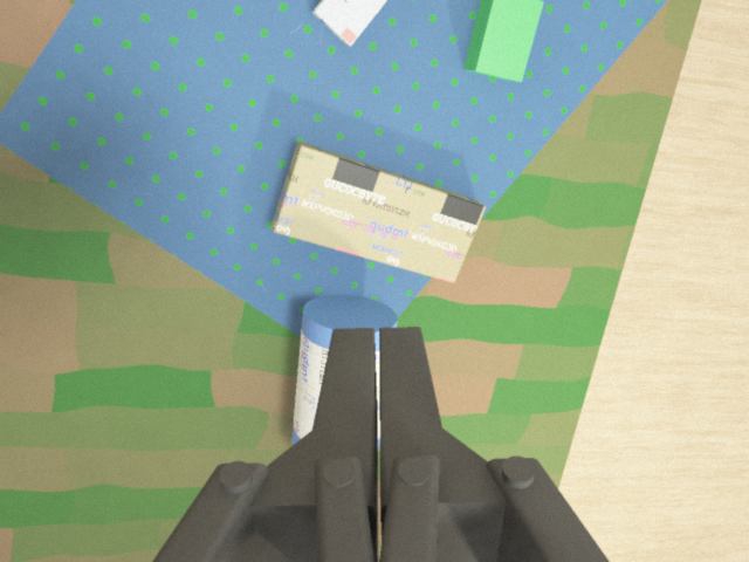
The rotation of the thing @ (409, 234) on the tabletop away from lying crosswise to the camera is 20 degrees.
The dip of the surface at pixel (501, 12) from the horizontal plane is 0 degrees.
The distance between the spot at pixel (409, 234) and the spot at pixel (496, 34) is 0.140 meters.
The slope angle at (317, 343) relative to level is 50 degrees.
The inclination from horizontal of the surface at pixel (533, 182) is 0 degrees.
